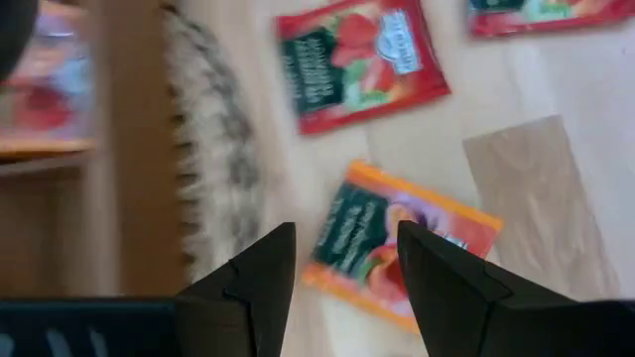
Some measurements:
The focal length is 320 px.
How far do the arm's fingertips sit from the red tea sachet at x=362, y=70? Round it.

9 centimeters

